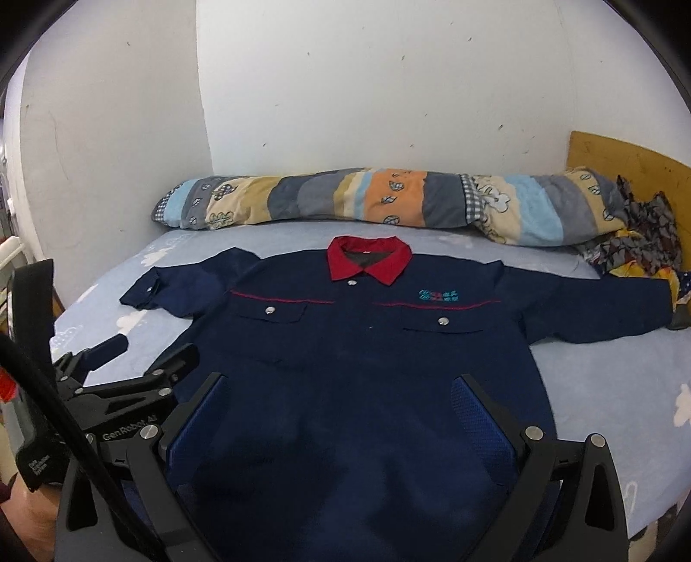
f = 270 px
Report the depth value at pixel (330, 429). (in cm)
25.9
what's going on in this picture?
a dark blue jacket is spread out on a bed with a light patterned sheet, with a gripper in front of it and a colorful rolled bolster behind.
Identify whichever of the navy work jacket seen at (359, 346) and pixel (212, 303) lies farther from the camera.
pixel (212, 303)
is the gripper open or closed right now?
the gripper is open.
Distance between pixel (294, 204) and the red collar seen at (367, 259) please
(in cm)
36.4
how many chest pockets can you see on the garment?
two pockets
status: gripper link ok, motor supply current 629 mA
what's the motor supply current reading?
629 mA
